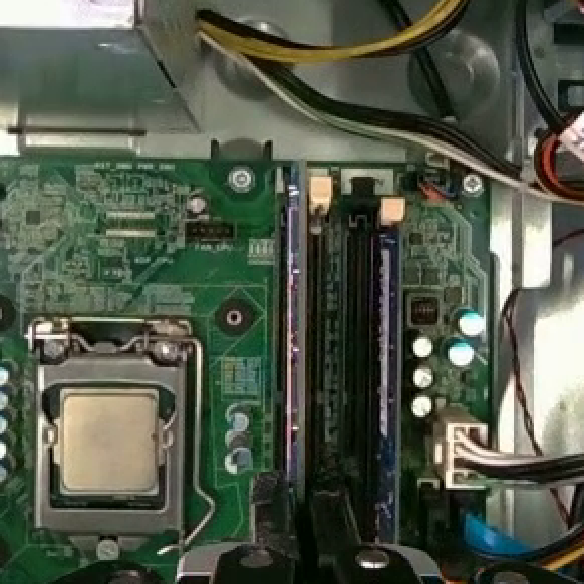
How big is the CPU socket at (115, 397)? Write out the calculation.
True span: about 6.6 cm
Edges: (115, 322), (115, 536)
Span in the image = 536 - 322 = 214 px
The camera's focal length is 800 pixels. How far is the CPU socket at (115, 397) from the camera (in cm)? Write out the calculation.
Distance = focal length * true span / span in the image = 800 * 6.6 / 214 = 24.7 cm
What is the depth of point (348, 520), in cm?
12.5
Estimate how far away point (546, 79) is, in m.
0.26
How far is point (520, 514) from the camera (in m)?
0.26
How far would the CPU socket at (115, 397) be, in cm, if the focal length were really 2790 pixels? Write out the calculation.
Distance = focal length * true span / span in the image = 2790 * 6.6 / 214 = 86.0 cm
